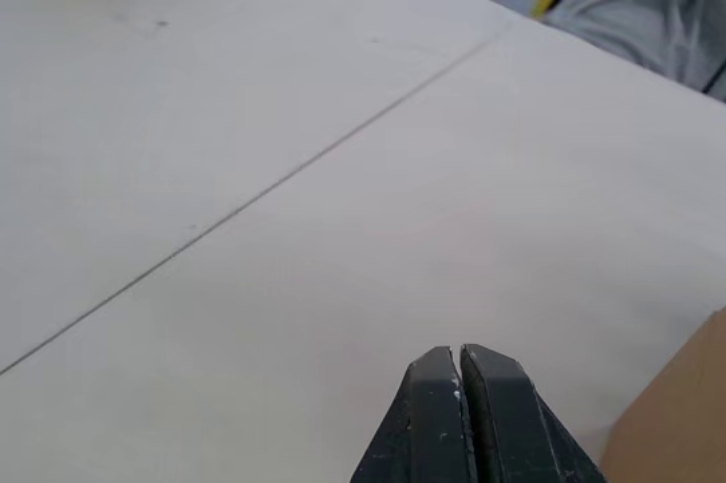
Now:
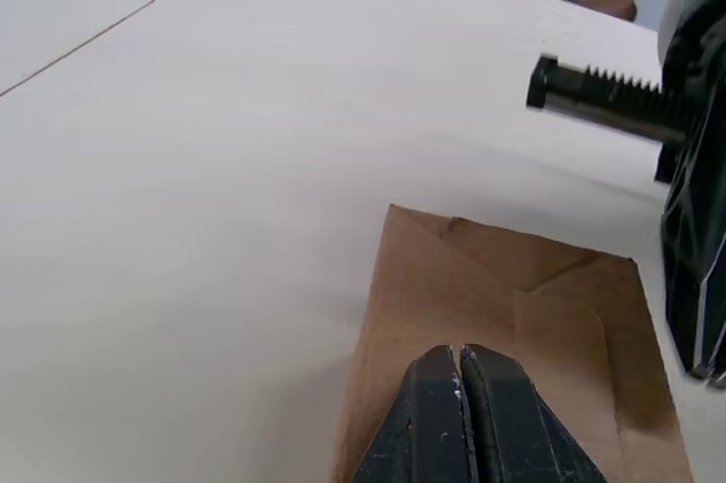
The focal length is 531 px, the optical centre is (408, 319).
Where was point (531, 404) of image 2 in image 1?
on the gripper
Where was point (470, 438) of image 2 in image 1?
on the gripper
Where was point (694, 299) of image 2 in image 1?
out of view
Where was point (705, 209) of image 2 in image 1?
out of view
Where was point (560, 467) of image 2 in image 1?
on the gripper
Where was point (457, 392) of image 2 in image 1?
on the gripper
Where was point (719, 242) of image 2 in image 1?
out of view
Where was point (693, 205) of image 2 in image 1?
out of view
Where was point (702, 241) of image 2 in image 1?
out of view
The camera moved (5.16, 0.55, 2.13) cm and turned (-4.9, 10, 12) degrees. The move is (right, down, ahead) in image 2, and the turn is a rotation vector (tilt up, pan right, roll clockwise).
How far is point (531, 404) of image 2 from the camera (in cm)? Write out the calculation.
Match in image 1: it moves with the camera, so can't triangulate
Depth ≈ 7.0 cm
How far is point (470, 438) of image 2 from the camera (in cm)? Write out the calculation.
Match in image 1: it moves with the camera, so can't triangulate
Depth ≈ 6.8 cm
